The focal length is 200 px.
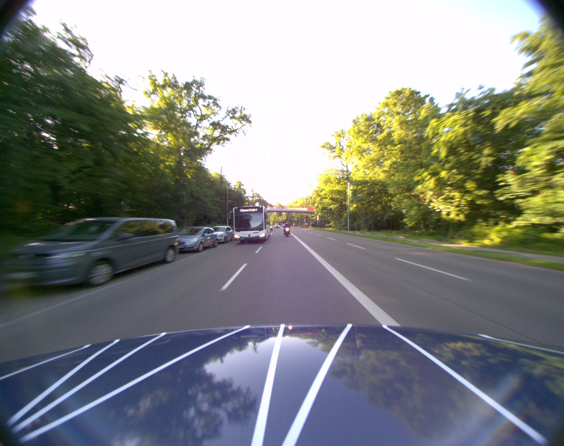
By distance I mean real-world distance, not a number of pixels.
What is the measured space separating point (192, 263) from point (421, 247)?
1200cm

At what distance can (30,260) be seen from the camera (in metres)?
4.48

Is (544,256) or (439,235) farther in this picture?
(439,235)

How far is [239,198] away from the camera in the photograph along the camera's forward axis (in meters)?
35.9

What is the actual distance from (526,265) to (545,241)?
6.66 m

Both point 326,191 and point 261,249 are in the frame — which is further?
point 326,191

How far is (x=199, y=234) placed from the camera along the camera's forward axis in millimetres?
14006

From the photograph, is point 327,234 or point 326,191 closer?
point 327,234

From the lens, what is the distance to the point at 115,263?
5713 millimetres

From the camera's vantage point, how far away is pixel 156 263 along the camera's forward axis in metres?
7.57

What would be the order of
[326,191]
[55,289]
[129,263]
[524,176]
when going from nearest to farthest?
[55,289]
[129,263]
[524,176]
[326,191]

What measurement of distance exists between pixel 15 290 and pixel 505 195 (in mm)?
24197

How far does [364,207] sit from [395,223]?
931 centimetres

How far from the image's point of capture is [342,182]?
4783 centimetres

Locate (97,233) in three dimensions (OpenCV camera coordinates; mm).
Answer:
(-6440, 292, 6872)

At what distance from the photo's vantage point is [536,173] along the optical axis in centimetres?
1071

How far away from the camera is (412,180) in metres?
17.4

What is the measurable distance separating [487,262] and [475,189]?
9647mm

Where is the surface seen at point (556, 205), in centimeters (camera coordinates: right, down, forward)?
(1369, -98, 990)

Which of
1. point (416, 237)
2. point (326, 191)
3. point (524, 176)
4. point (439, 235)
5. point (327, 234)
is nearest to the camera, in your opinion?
point (524, 176)

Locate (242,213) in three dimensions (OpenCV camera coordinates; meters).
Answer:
(-3.23, -0.89, 15.57)

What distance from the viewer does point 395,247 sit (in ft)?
39.4

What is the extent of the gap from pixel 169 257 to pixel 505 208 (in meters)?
22.3
